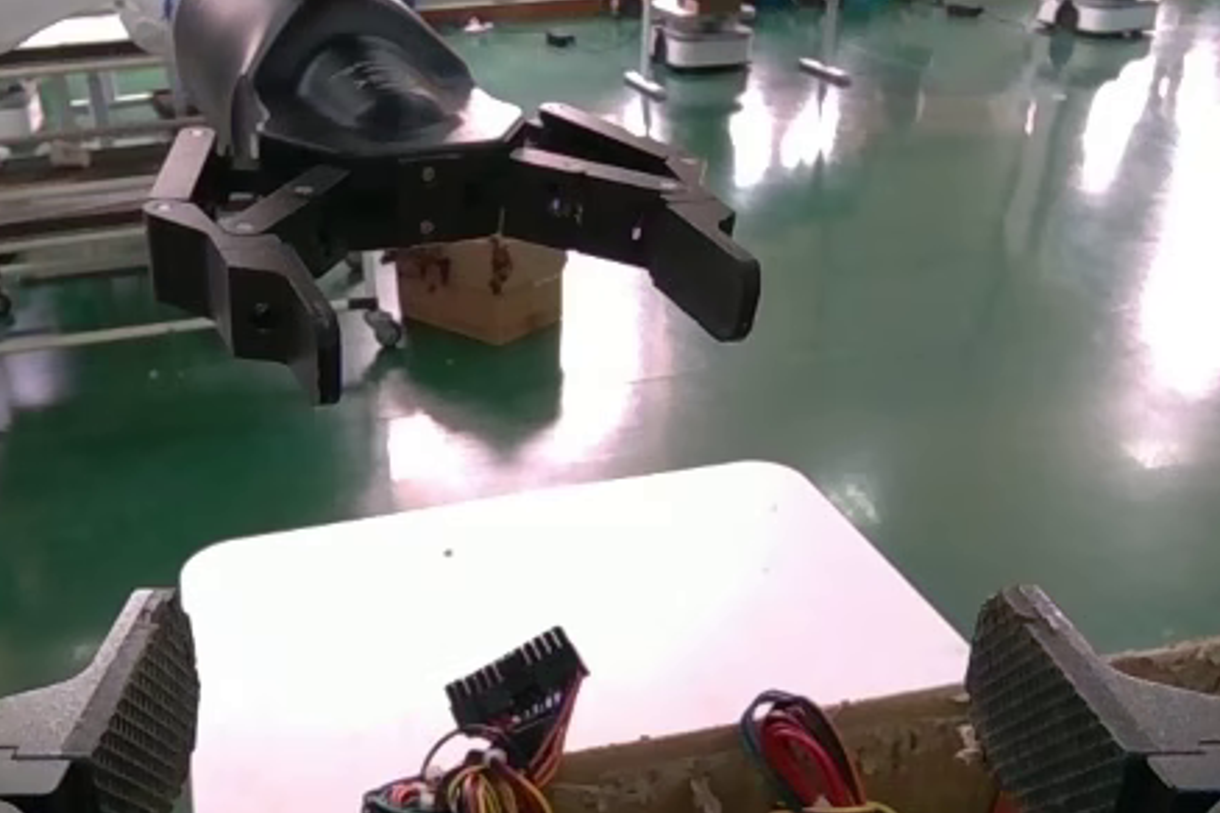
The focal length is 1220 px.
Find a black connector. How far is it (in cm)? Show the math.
Location: (525, 683)
Edges: (457, 723), (579, 656)
Size in pixels = √((579 − 457)² + (723 − 656)²) = 139 px
Physical size ≈ 5.1 cm
Depth = focal length × physical size ÷ size in pixels = 1220 × 5.1 ÷ 139 = 44.8 cm
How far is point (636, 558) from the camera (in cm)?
102.0
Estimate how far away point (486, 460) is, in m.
2.606
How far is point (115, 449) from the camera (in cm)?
268.6
